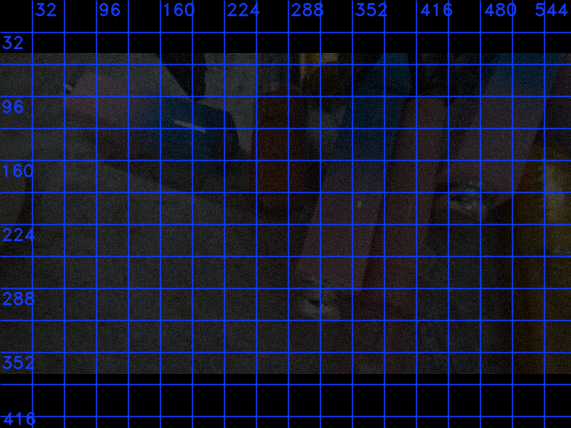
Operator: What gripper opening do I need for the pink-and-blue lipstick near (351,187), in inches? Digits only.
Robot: 0.7
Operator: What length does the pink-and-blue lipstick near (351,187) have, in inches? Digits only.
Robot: 3.1
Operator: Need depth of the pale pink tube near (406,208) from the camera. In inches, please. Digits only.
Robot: 3.2
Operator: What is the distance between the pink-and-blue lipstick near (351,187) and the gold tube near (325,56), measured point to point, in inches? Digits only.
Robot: 2.3
